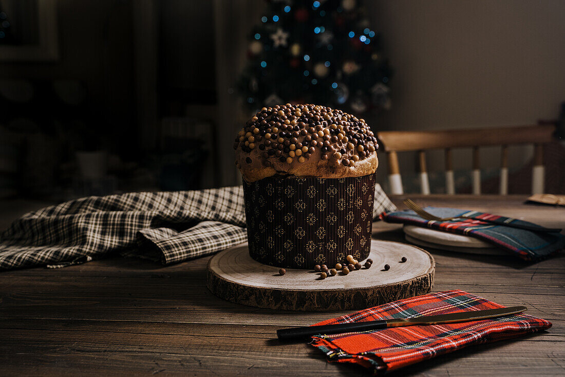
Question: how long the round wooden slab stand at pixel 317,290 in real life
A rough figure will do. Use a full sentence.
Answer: Lengthwise, the round wooden slab stand at pixel 317,290 comes in at around 225 mm.

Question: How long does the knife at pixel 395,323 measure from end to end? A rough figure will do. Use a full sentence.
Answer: Measured along its longest side, the knife at pixel 395,323 is about 220 mm.

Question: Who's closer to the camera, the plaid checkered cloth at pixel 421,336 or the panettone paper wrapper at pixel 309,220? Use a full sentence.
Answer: For the plaid checkered cloth at pixel 421,336 versus the panettone paper wrapper at pixel 309,220, closer to the camera is the plaid checkered cloth.

